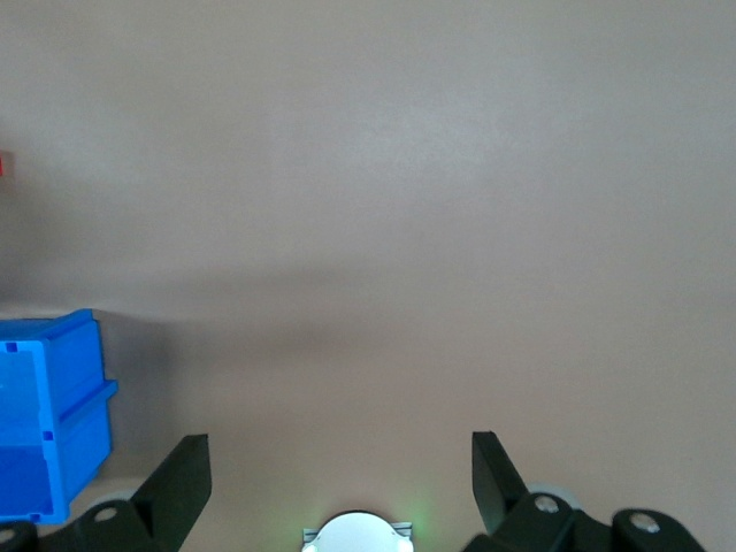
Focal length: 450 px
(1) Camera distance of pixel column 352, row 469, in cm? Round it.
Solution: 73cm
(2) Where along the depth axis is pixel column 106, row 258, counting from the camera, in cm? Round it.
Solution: 66cm
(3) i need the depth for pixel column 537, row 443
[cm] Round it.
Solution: 73cm
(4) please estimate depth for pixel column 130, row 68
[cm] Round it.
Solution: 61cm
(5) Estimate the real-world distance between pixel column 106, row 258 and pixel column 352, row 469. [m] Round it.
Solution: 0.51m
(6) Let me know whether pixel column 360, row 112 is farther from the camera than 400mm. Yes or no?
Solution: yes
